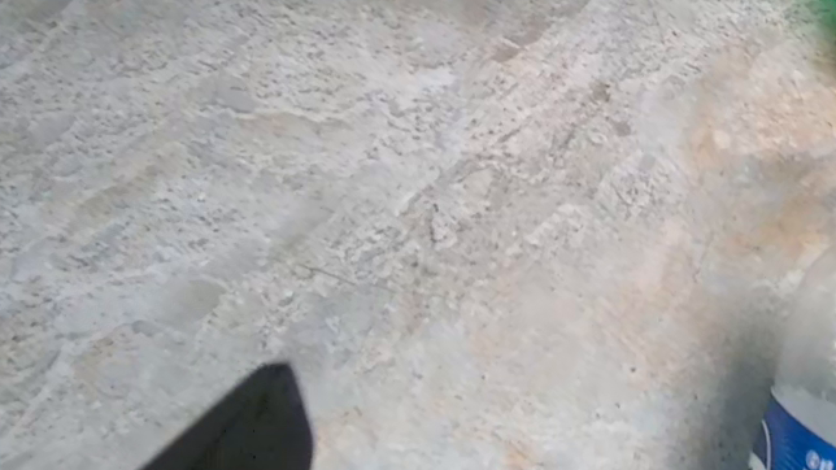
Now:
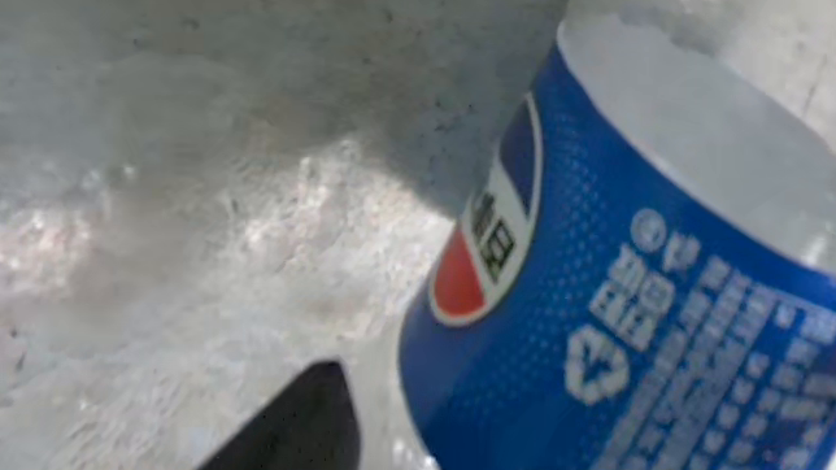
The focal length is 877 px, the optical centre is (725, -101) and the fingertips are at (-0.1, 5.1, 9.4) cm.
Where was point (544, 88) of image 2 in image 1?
[768, 412]
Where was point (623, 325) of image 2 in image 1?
out of view
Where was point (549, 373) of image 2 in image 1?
out of view
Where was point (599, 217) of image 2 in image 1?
[793, 459]
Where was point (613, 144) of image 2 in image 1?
[797, 426]
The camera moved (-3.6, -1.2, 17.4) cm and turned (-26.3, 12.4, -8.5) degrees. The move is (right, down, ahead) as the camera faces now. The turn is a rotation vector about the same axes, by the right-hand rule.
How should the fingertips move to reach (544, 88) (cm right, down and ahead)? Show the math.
Match in image 1: (768, 412)
Lens distortion: small, but non-square pixels can throw off triangulation
Estimated depth ≈ 10.5 cm
Right of the camera ≈ -2.2 cm
Down from the camera ≈ 2.1 cm
From the fingertips = (right, down, depth) − fingertips = (-2.2, 2.1, 10.5) − (-0.1, 5.1, 9.4) = (-2.1, -3.0, 1.1) cm
Between the fingers? no
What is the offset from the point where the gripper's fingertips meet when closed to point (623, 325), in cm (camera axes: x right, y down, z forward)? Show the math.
Match in image 1: out of view, so can't triangulate
Estimated depth ≈ 9.1 cm
Right of the camera ≈ -1.0 cm
Down from the camera ≈ 4.1 cm
From the fingertips = (right, down, depth) − fingertips = (-1.0, 4.1, 9.1) − (-0.1, 5.1, 9.4) = (-0.9, -1.0, -0.3) cm
Between the fingers? yes
